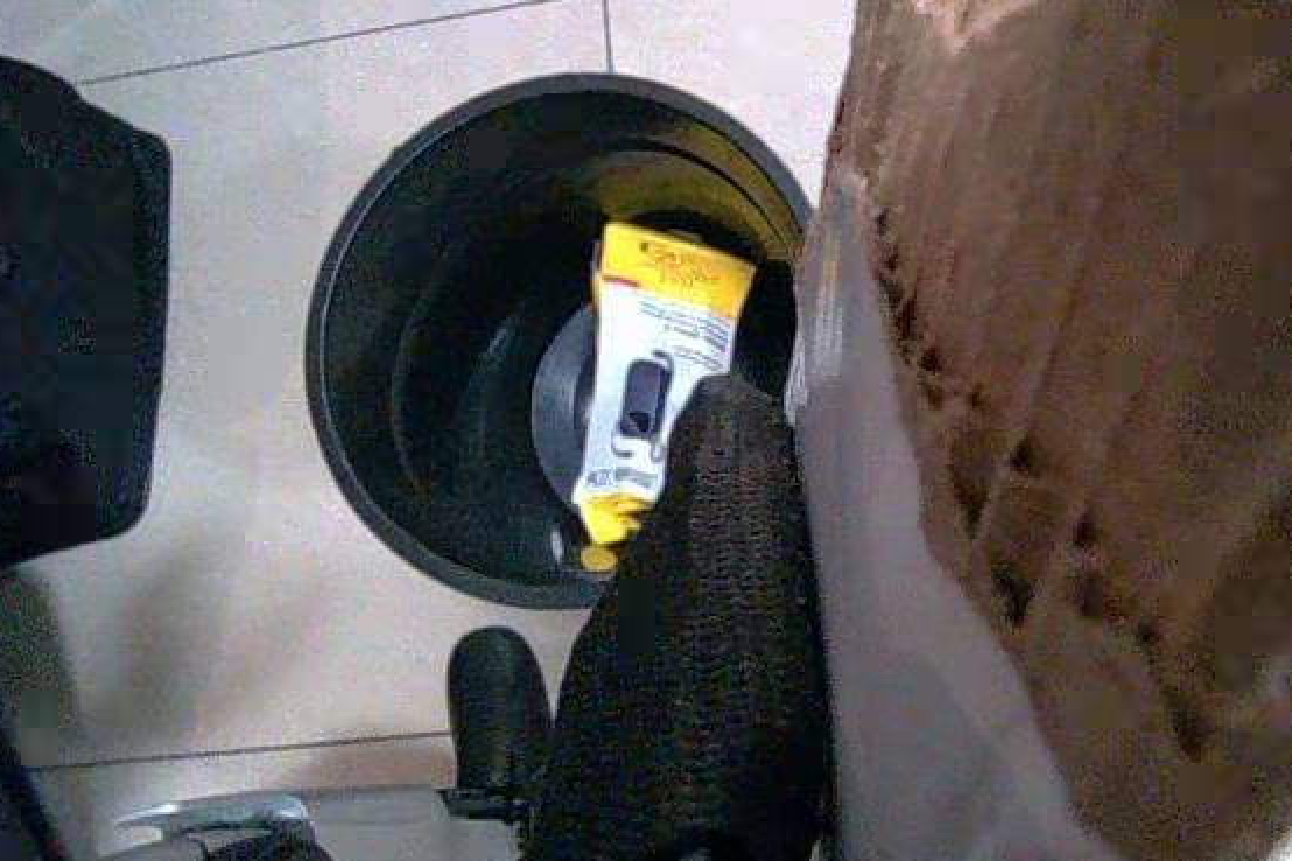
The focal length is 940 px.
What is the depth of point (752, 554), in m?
0.07
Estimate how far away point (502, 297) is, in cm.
55.8
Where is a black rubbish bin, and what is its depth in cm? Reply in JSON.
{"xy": [453, 290], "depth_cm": 51.0}
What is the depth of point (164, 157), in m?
0.70
